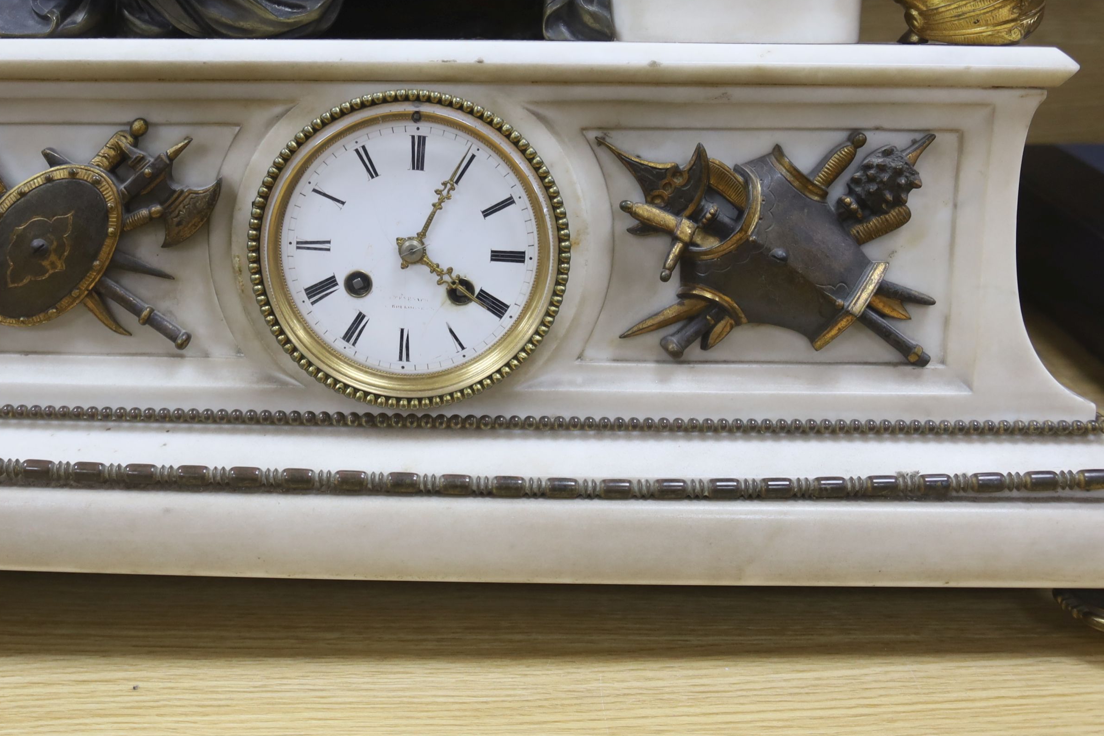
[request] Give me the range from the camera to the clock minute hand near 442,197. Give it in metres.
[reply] 0.601m.
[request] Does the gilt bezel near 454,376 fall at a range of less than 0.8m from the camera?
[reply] Yes.
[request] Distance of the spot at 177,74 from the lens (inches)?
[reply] 23.5in.
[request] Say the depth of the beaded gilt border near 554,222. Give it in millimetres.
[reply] 600mm.
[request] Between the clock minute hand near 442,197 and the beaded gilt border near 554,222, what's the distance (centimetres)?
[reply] 4.0cm.
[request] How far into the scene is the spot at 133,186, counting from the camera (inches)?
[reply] 23.7in.
